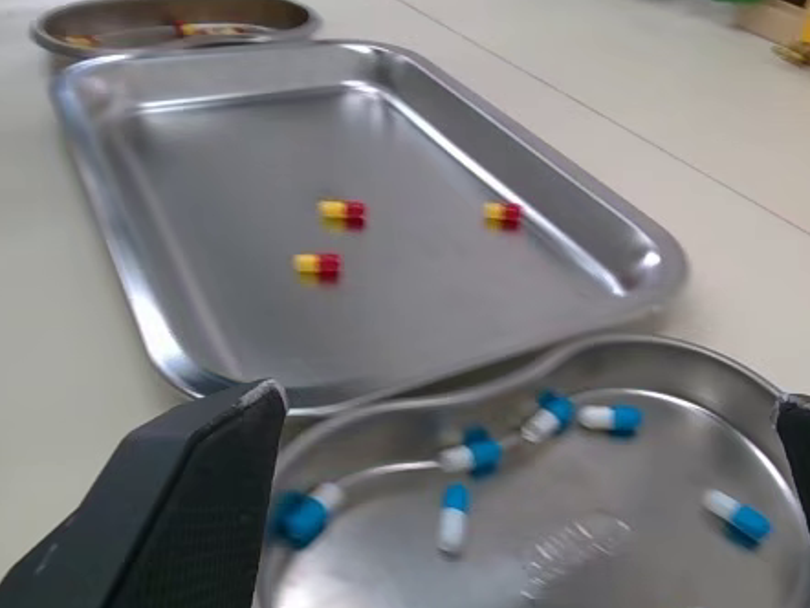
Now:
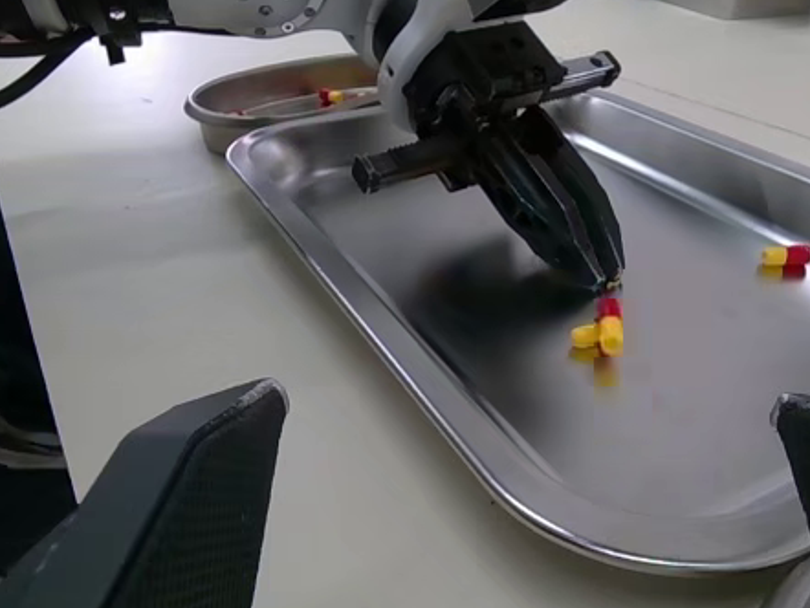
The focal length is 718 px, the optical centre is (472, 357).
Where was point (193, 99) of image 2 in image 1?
[39, 26]
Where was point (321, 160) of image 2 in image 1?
[145, 96]
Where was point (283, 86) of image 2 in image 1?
[142, 15]
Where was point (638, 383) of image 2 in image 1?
[337, 303]
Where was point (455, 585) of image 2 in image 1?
hidden
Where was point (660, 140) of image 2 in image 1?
[447, 103]
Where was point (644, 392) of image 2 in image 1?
[338, 310]
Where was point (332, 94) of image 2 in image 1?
[184, 27]
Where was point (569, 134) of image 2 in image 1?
[379, 88]
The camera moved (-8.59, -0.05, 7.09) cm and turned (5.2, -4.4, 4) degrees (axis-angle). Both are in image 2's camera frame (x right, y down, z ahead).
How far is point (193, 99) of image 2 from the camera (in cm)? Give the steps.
Match in image 1: (39, 26)
Lens distortion: small
With the camera's turn undone = (39, 26) rotated by (-5.2, 4.4, -4) degrees = (106, 140)
Shift in x = 106 − 193 = -87 px
Pixels from centre = 106 − 472 = -366 px
Depth = (focal length × move right − pixels from centre × move ahead) / shift = (718 × (-8.59) − (-366) × 7.09) / (-87) = (-6167.62 − (-2594.94)) / (-87) = -3572.68 / (-87) = 41.1 cm
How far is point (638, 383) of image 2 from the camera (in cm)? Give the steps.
Match in image 1: (337, 303)
Lens distortion: small
With the camera's turn undone = (337, 303) rotated by (-5.2, 4.4, -4) degrees = (392, 376)
Shift in x = 392 − 638 = -246 px
Pixels from centre = 392 − 472 = -80 px
Depth = (focal length × move right − pixels from centre × move ahead) / shift = (718 × (-8.59) − (-80) × 7.09) / (-246) = (-6167.62 − (-567.2)) / (-246) = -5600.42 / (-246) = 22.8 cm
